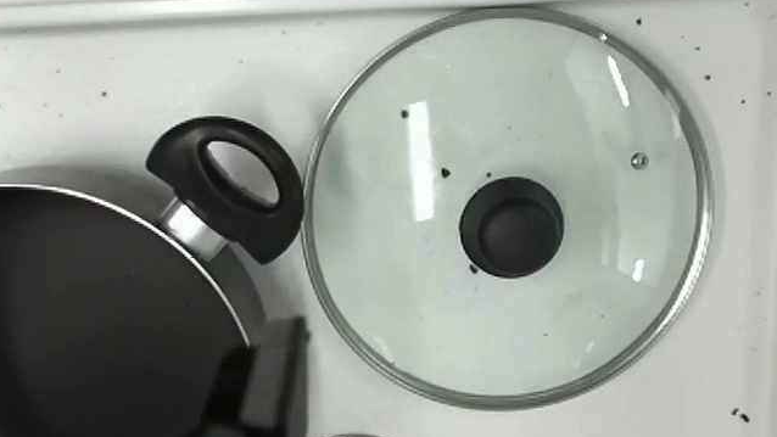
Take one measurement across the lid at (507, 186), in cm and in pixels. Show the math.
True size ≈ 24.9 cm
Endpoints: (507, 7), (507, 408)
Apparent size = 408 − 7 = 401 px
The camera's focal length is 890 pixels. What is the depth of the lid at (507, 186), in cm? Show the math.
Distance = focal length × true size / apparent size = 890 × 24.9 / 401 = 55.3 cm
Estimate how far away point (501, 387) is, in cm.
57.6
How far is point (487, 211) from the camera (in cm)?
51.8
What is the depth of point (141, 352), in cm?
57.4
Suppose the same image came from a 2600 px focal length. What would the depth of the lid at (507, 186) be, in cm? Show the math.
Distance = focal length × true size / apparent size = 2600 × 24.9 / 401 = 161.4 cm
